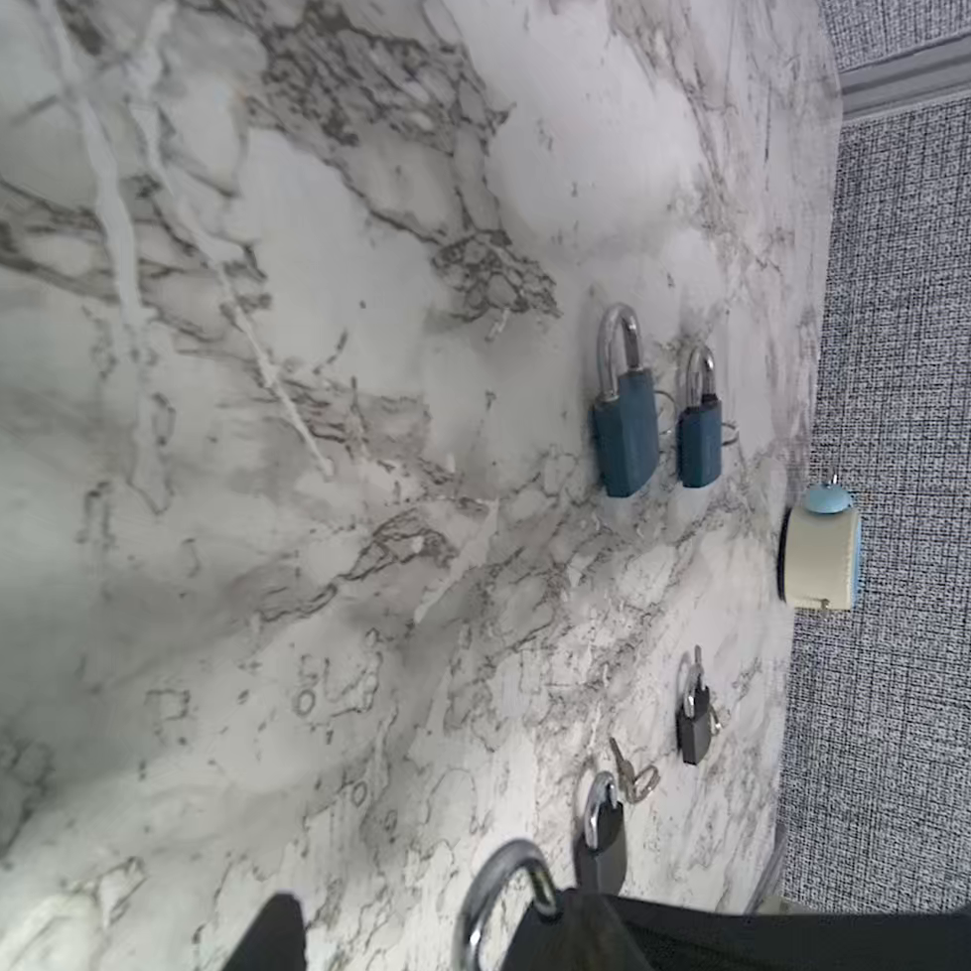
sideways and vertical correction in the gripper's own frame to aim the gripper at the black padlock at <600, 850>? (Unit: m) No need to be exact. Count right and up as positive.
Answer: 0.07, -0.13
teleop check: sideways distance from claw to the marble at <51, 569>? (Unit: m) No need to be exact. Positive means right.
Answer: -0.06
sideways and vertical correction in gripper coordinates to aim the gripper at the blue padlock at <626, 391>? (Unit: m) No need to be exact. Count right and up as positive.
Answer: 0.07, 0.03
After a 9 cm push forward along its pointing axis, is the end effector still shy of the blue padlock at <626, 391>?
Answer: yes
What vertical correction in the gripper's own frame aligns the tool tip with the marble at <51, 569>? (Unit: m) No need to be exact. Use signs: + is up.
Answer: 0.04
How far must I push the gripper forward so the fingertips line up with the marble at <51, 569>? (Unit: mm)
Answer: 27
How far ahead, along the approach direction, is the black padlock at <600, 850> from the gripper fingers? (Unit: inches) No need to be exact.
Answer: 5
